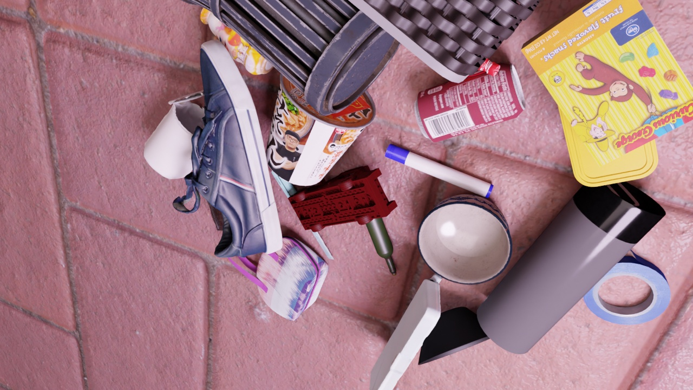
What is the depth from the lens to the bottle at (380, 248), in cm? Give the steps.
Opposite edges: (372, 219), (394, 274)
Actual size parallel to the image plane ~ 8.5 cm
Size in pixels = sqrt((394 - 372)**2 + (274 - 219)**2) = 59 px
Focal length ~ 500 px
Depth = focal length * actual size / size in pixels = 500 * 8.5 / 59 = 72.0 cm
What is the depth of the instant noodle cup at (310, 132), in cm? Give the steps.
Opposite edges: (302, 91), (286, 180)
Actual size parallel to the image plane ~ 11.5 cm
Size in pixels = sqrt((302 - 286)**2 + (180 - 91)**2) = 90 px
Depth = focal length * actual size / size in pixels = 500 * 11.5 / 90 = 63.9 cm
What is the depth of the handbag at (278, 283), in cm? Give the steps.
Opposite edges: (239, 257), (293, 320)
Actual size parallel to the image plane ~ 13.1 cm
Size in pixels = sqrt((293 - 239)**2 + (320 - 257)**2) = 83 px
Depth = focal length * actual size / size in pixels = 500 * 13.1 / 83 = 78.9 cm
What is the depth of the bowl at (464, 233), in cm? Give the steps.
Opposite edges: (417, 237), (511, 238)
Actual size parallel to the image plane ~ 12.1 cm
Size in pixels = sqrt((511 - 417)**2 + (238 - 237)**2) = 94 px
Depth = focal length * actual size / size in pixels = 500 * 12.1 / 94 = 64.4 cm
